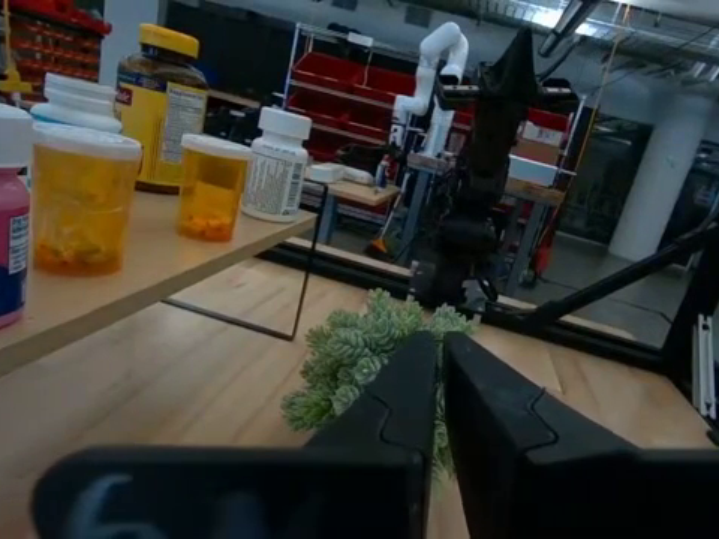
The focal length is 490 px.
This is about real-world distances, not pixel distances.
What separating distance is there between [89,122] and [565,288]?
476.8 cm

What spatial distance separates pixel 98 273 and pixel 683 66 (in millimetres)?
6390

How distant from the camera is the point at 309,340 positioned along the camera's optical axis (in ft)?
1.149

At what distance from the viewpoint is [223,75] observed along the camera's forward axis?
4869 millimetres

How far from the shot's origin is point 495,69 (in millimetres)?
590

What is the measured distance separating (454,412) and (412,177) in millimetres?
2629

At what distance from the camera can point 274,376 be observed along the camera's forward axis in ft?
1.569

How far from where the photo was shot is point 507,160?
667 millimetres

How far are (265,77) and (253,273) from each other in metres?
4.582

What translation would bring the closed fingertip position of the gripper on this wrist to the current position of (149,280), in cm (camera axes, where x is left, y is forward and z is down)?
(12.7, 15.1, -1.4)

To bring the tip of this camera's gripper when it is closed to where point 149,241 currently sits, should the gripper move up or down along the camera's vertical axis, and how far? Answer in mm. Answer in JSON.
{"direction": "up", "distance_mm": 37}

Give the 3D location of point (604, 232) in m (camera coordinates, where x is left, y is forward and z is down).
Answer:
(-2.831, 5.383, -0.425)

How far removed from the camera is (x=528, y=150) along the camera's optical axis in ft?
9.888

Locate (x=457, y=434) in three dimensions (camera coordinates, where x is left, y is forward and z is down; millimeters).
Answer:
(-19, 90, 31)

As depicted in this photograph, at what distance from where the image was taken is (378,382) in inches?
3.07

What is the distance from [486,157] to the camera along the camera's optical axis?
65.4 centimetres

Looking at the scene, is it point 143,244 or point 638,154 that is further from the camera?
point 638,154

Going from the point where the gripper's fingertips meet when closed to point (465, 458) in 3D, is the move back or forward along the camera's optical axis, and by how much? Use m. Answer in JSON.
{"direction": "back", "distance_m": 0.022}

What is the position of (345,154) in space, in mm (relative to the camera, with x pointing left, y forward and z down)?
(74, 2702, -632)

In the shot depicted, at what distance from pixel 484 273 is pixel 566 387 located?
0.232m

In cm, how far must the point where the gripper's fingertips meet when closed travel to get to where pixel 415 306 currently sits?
24.4

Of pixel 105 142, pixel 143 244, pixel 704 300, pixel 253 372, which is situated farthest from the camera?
pixel 704 300

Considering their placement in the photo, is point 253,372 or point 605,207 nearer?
point 253,372

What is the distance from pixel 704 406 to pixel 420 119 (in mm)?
2129

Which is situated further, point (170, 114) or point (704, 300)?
point (704, 300)

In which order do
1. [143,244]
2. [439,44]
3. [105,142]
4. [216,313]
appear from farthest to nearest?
[439,44] > [216,313] > [143,244] > [105,142]

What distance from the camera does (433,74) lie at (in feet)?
7.796
